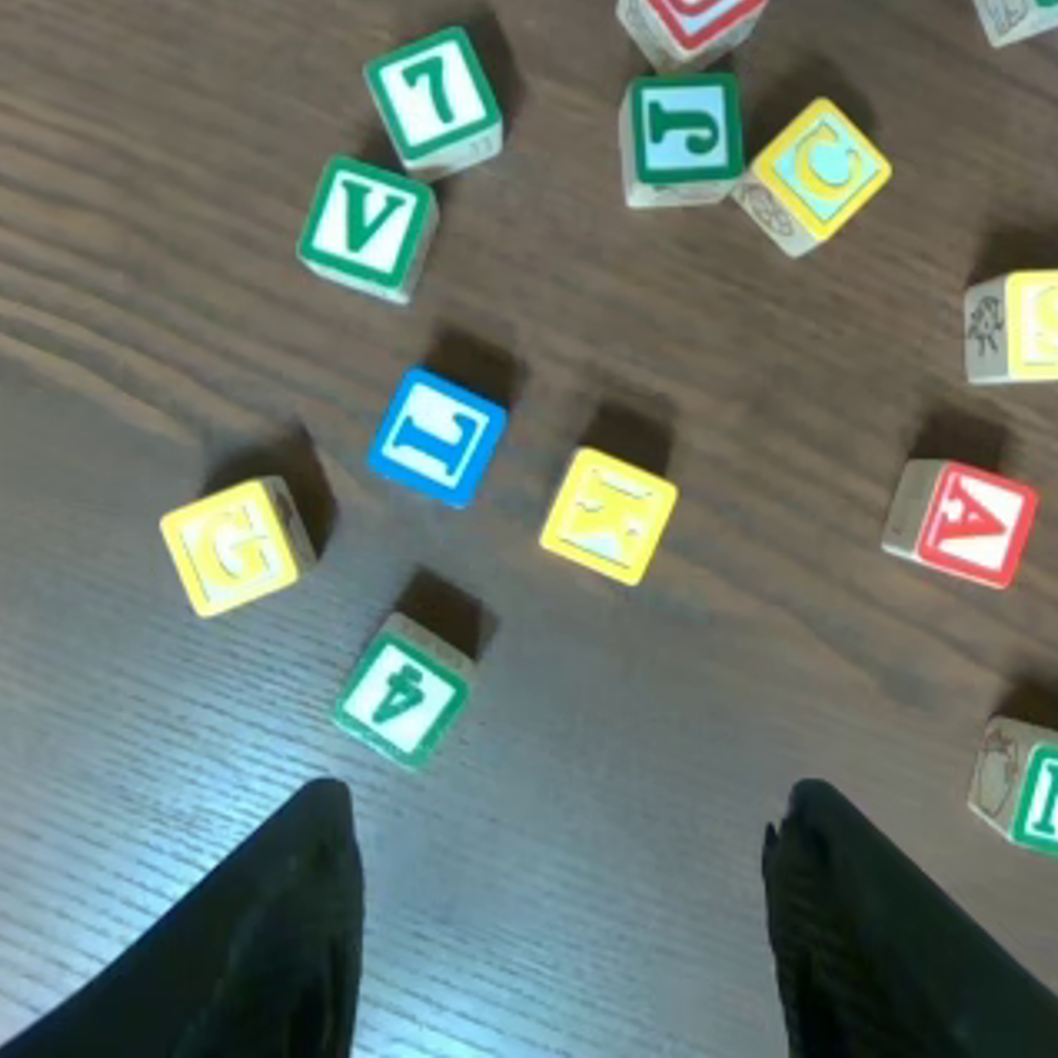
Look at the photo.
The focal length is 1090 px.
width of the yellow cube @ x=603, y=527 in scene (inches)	1.2
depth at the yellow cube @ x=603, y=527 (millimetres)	300
